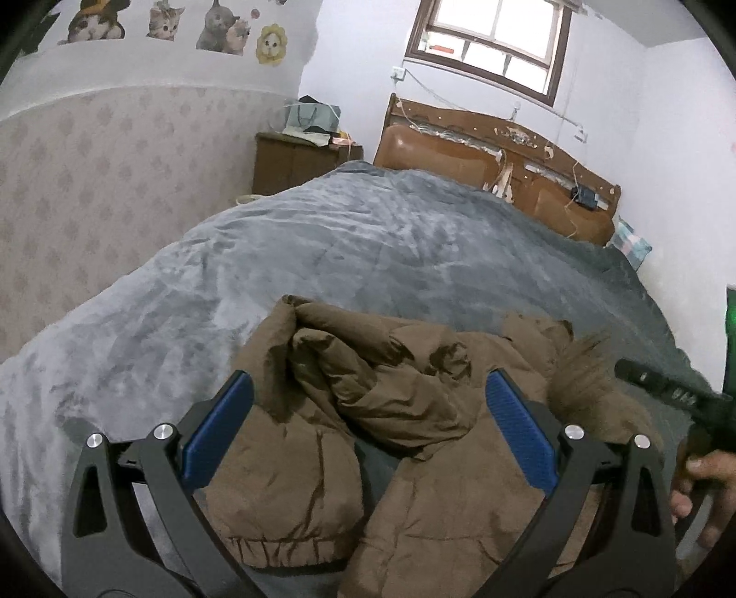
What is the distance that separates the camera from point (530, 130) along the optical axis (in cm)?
149.2

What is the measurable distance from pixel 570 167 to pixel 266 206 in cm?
197.6

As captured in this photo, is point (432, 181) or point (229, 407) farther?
point (432, 181)

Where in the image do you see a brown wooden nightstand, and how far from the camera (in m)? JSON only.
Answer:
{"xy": [294, 161], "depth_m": 1.696}

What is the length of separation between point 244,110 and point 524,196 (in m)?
1.87

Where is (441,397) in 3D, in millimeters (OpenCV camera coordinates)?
(71, 95, 252)

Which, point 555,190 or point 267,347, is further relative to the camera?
point 555,190

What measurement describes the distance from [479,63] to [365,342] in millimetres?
2283

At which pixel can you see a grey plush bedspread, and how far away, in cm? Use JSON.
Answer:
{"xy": [368, 244], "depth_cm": 67.0}

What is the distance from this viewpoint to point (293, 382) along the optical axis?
0.25 m

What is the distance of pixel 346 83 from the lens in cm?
173.3

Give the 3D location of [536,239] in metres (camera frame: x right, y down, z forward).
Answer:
(0.832, -0.279, 1.204)

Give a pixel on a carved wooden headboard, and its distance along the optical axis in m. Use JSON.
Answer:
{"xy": [497, 152], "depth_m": 1.615}

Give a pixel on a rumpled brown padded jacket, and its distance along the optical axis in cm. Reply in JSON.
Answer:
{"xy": [391, 414], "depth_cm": 24.2}

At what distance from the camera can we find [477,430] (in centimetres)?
23.6

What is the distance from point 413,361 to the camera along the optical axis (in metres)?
0.27

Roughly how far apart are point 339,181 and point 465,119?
45.53 inches

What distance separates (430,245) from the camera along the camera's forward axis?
77.5cm

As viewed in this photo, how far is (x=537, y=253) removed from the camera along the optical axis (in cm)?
103.2

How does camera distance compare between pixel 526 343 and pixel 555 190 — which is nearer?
pixel 526 343

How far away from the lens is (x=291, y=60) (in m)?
1.49
